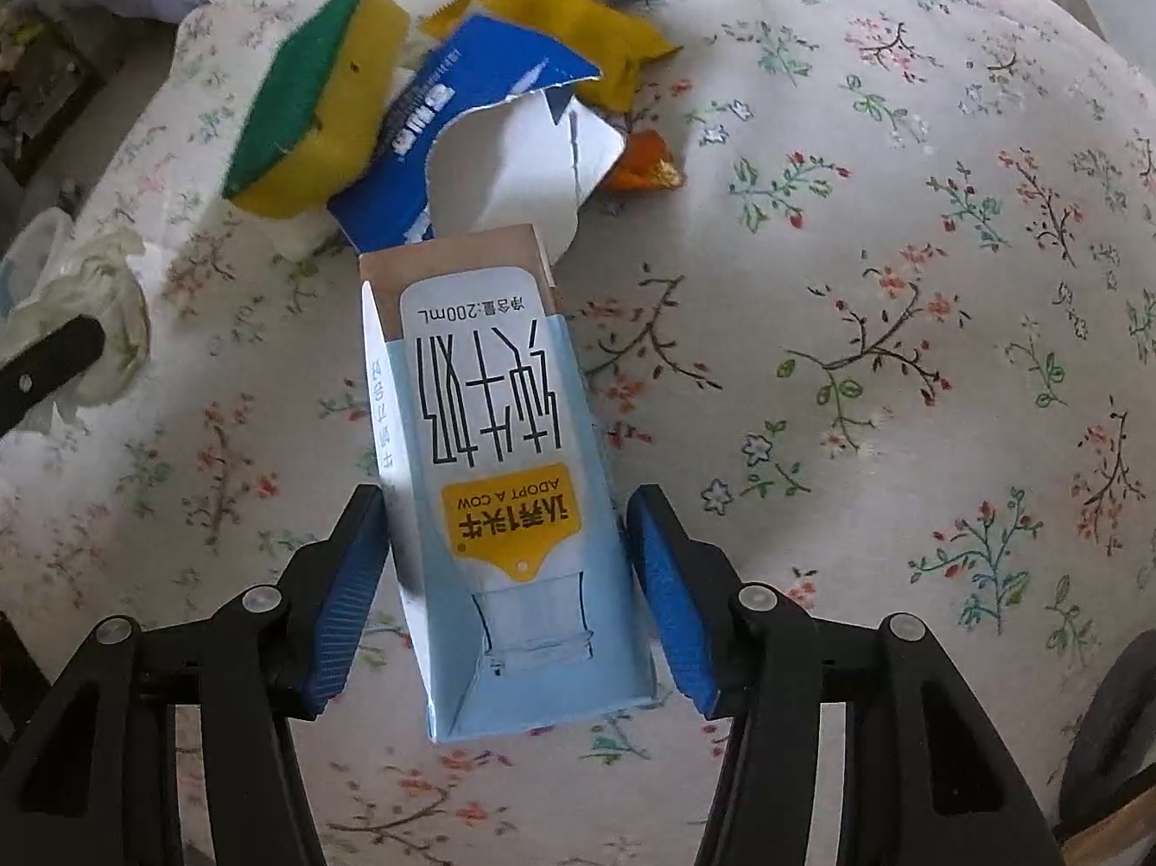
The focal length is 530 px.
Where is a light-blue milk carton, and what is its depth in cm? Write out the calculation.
Location: (507, 470)
Edge pixels: (389, 518), (606, 473)
Apparent size = √((606 - 389)² + (518 - 473)²) = 222 px
Actual size ≈ 4.7 cm
Distance = focal length × actual size / apparent size = 530 × 4.7 / 222 = 11.2 cm
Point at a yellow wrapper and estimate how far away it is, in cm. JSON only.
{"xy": [584, 30], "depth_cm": 20.0}
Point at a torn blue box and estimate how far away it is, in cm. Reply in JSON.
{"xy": [472, 124], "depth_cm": 14.4}
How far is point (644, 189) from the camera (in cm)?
17.3
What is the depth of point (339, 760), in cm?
12.8
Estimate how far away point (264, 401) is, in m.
0.183
